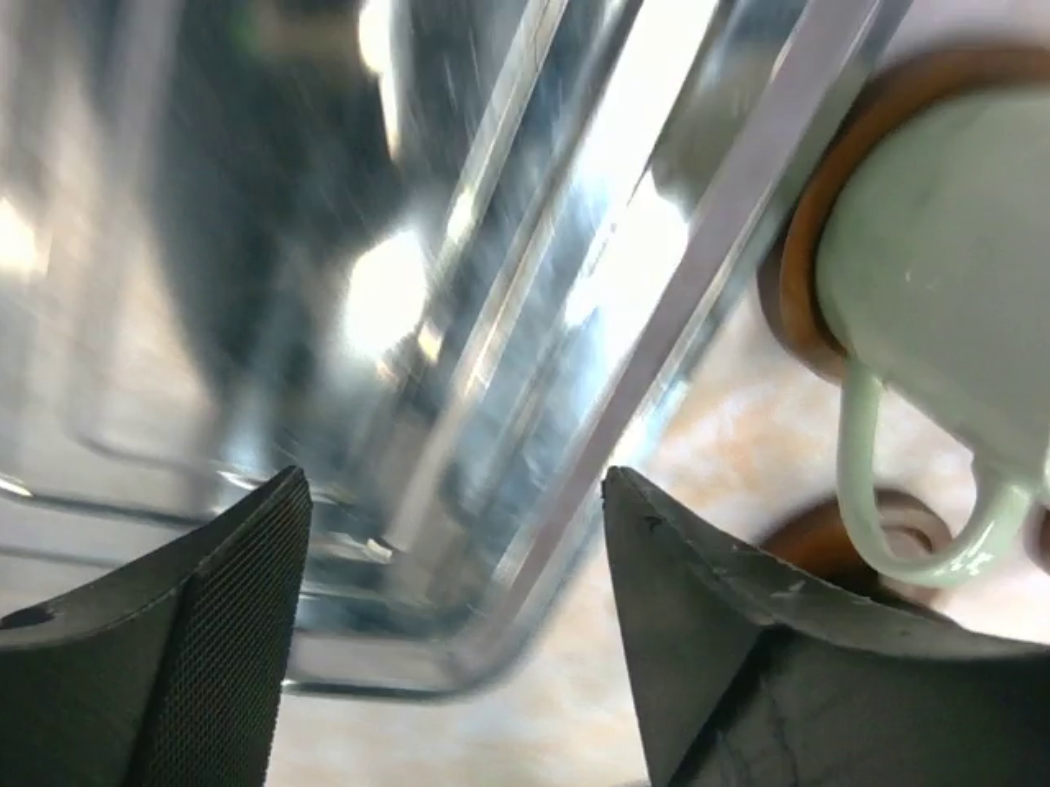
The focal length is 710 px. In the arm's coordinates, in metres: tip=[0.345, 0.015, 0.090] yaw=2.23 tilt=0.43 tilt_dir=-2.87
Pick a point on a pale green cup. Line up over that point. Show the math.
Pale green cup: pixel (963, 279)
Spot straight below the gripper: (415, 350)
Offset right in the image ~ 0.118 m
Offset up in the image ~ 0.036 m
Image right, in the arm's axes = (cos(yaw), sin(yaw)) = (cos(2.23), sin(2.23)) = (-0.612, 0.790)
Image up, in the arm's axes = (-sin(yaw), cos(yaw)) = (-0.790, -0.612)
Move = offset right * image right + offset up * image up = 0.118 * (-0.612, 0.790) + 0.036 * (-0.790, -0.612) = (-0.101, 0.071) m
Goal = tip + move = (0.345, 0.015) + (-0.101, 0.071) = (0.244, 0.086) m
Distance to move = sqrt((-0.101)**2 + 0.071**2) = 0.123 m
Lined up before the move (within 0.02 m)? 0.123 >= 0.02, so no
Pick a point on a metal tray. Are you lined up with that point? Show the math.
Metal tray: pixel (520, 394)
Spot straight below the gripper: (415, 350)
Offset right in the image ~ 0.034 m
Offset up in the image ~ -0.019 m
Image right, in the arm's axes = (cos(yaw), sin(yaw)) = (cos(2.23), sin(2.23)) = (-0.612, 0.790)
Image up, in the arm's axes = (-sin(yaw), cos(yaw)) = (-0.790, -0.612)
Move = offset right * image right + offset up * image up = 0.034 * (-0.612, 0.790) + (-0.019) * (-0.790, -0.612) = (-0.006, 0.038) m
Goal = tip + move = (0.345, 0.015) + (-0.006, 0.038) = (0.339, 0.053) m
Distance to move = sqrt((-0.006)**2 + 0.038**2) = 0.038 m
Lined up (within 0.02 m)? 0.038 >= 0.02, so no
